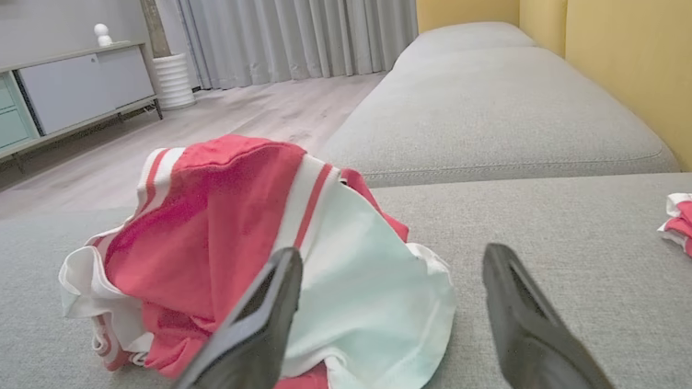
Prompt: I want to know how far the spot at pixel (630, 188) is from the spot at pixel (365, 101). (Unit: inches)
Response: Just about 28.4 inches.

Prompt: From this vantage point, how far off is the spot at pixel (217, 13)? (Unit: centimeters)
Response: Maybe 387.6 centimeters.

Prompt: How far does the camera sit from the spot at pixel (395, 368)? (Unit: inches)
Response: About 8.2 inches from the camera.

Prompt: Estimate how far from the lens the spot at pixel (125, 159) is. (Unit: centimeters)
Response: Around 229.9 centimeters.

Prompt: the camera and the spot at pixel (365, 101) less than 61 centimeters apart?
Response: Nope

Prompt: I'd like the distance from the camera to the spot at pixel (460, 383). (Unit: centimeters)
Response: Estimated at 21.8 centimeters.

